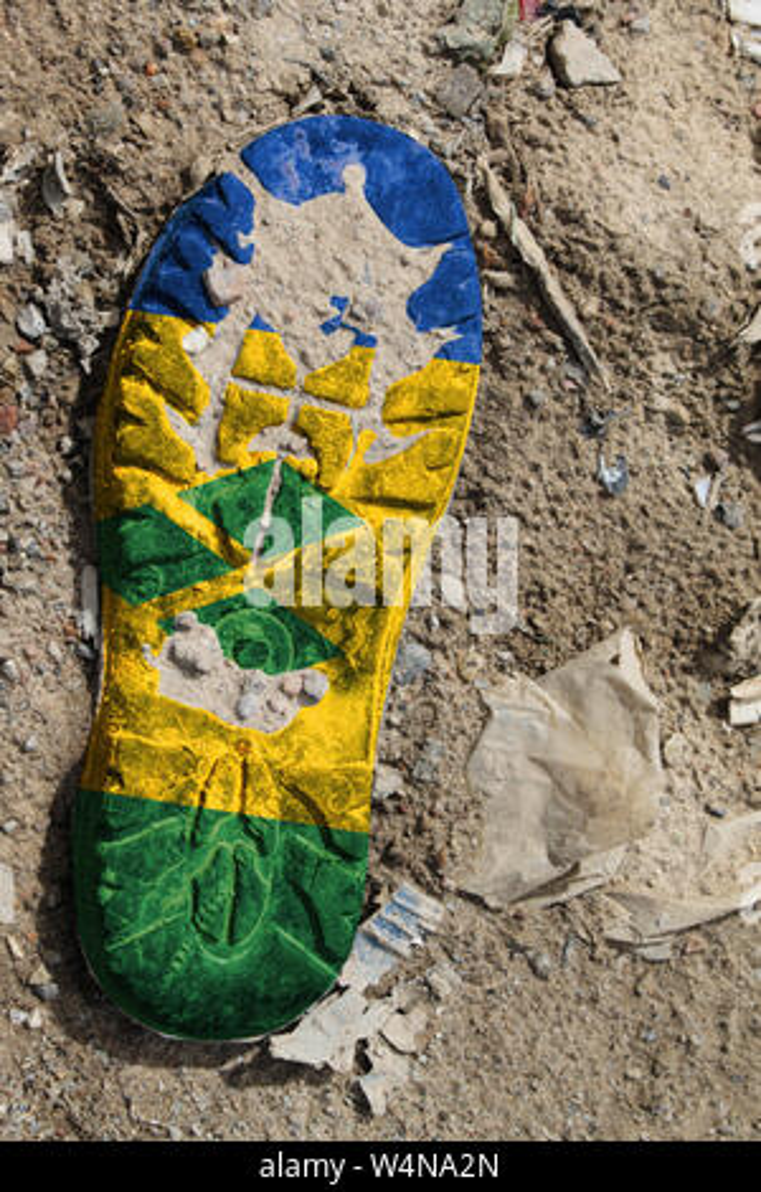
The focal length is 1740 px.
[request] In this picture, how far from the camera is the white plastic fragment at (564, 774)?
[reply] Looks like 55.9 centimetres.
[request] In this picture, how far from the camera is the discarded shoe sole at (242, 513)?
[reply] Looks like 53.1 centimetres.
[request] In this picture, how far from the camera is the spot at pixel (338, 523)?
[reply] Looks like 53.6 centimetres.
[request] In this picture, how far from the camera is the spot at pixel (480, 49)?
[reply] Looks like 55.2 centimetres.
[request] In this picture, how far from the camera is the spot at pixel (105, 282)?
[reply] Looks like 54.2 centimetres.
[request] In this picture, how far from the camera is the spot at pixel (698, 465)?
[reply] Looks like 56.8 centimetres.
